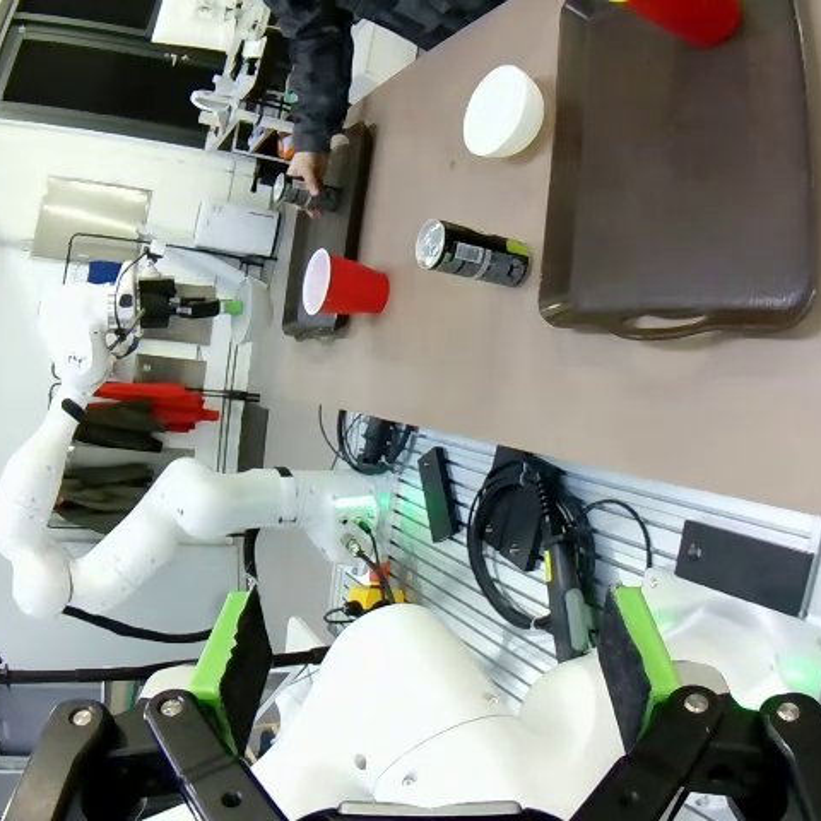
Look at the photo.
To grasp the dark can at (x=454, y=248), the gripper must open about 4.8 centimetres.
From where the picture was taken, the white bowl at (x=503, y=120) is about 61.5 centimetres away.
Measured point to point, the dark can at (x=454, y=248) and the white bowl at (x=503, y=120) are 17.0 centimetres apart.
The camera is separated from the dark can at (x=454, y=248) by 58.9 centimetres.
